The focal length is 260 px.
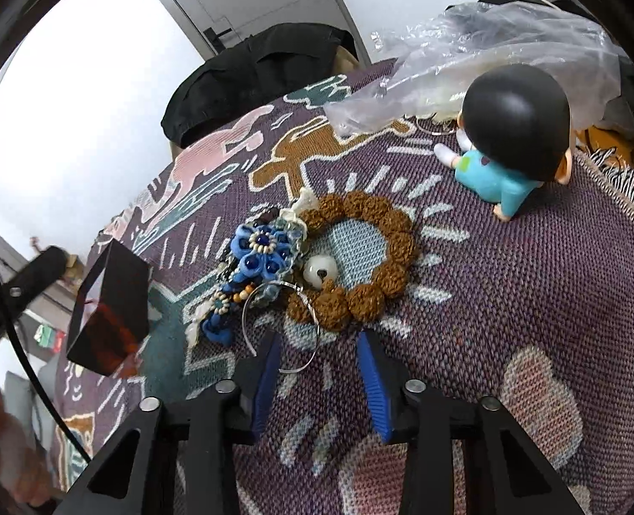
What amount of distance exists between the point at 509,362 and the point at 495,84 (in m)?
0.126

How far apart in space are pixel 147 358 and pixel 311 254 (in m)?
0.176

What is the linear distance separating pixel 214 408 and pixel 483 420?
0.263 feet

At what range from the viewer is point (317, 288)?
0.143 metres

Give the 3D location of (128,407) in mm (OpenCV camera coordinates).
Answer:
(-175, 135, 163)

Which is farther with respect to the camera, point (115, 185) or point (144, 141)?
point (115, 185)

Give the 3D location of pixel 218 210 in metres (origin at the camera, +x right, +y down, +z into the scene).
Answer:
(-0.107, -0.052, 0.267)

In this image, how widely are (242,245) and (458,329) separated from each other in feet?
0.396

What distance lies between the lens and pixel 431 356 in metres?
0.103

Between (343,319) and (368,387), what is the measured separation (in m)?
0.042

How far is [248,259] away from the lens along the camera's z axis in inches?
5.45

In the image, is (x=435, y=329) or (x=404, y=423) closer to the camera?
(x=404, y=423)

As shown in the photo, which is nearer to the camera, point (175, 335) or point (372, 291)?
point (372, 291)

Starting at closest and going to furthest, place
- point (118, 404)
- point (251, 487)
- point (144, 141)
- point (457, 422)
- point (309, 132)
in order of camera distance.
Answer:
point (457, 422)
point (251, 487)
point (118, 404)
point (309, 132)
point (144, 141)

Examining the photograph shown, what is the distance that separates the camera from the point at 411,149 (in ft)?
0.636

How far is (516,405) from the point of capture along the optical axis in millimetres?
72

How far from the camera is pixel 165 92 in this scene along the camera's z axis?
1155 mm

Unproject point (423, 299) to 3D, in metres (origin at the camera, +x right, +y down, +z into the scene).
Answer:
(0.054, 0.021, 0.123)

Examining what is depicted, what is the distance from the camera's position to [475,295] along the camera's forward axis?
11.0cm

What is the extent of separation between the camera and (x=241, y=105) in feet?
1.711

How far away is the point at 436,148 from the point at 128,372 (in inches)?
13.08

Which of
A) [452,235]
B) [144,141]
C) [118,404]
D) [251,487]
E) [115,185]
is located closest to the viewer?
[251,487]

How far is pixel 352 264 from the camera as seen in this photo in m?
0.153
